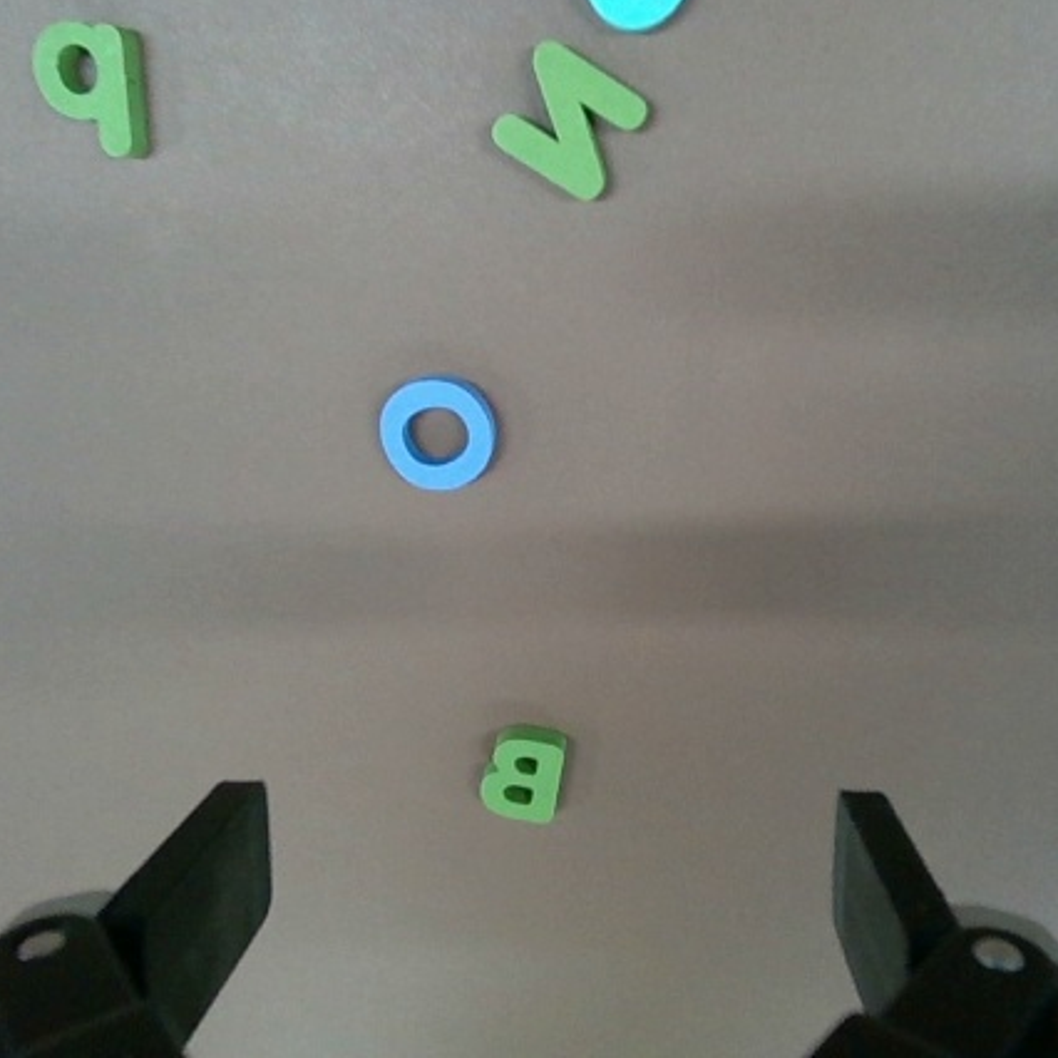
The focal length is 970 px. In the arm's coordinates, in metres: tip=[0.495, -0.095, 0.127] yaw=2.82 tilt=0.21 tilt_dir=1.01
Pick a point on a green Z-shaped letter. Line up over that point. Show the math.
Green Z-shaped letter: pixel (574, 88)
Where the gripper would land: (601, 550)
Offset right in the picture: about -0.003 m
Offset up in the picture: about 0.130 m
Picture right, in the arm's axes = (cos(yaw), sin(yaw)) = (cos(2.82), sin(2.82)) = (-0.949, 0.316)
Picture up, in the arm's axes = (-sin(yaw), cos(yaw)) = (-0.316, -0.949)
Move = offset right * picture right + offset up * picture up = -0.003 * (-0.949, 0.316) + 0.130 * (-0.316, -0.949) = (-0.038, -0.124) m
Goal = tip + move = (0.495, -0.095) + (-0.038, -0.124) = (0.457, -0.219) m
Distance to move = sqrt((-0.038)^2 + (-0.124)^2) = 0.130 m
Lined up before the move (within 0.02 m)? 0.130 >= 0.02, so no
